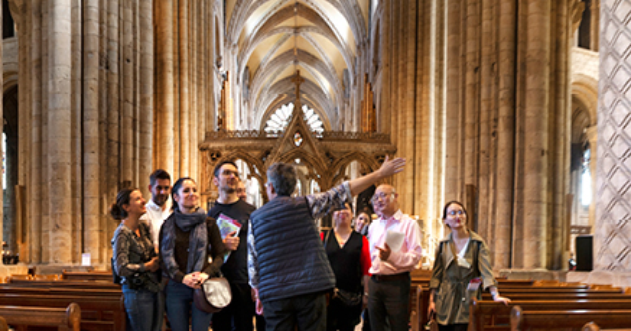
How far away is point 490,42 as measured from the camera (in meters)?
12.1

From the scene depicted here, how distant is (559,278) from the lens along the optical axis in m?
10.4

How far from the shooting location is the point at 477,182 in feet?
40.2

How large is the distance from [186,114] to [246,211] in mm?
15468

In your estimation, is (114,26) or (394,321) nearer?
(394,321)

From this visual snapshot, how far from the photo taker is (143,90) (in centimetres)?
1344

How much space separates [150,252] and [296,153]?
49.4ft

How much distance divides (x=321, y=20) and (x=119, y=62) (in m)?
32.1

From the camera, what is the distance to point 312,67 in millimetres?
52766

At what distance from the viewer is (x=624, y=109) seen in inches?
262

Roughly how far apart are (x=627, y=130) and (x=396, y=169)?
4.43 metres

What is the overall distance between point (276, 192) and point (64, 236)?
8366 millimetres

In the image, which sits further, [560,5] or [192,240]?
[560,5]

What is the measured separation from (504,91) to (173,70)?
10874mm

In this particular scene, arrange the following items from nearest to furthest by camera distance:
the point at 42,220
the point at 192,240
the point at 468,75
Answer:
1. the point at 192,240
2. the point at 42,220
3. the point at 468,75

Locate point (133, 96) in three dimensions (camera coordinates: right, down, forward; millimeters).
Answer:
(-4118, -1564, 12701)

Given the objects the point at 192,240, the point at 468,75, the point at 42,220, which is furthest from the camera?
the point at 468,75

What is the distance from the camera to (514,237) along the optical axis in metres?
11.0

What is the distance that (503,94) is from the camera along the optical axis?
37.6 ft

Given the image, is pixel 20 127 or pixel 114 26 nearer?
pixel 114 26

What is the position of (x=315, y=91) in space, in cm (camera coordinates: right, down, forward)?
(-6, -740, 5772)

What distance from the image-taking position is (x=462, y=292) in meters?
4.15

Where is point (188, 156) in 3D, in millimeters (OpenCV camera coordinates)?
(-4322, -290, 19113)
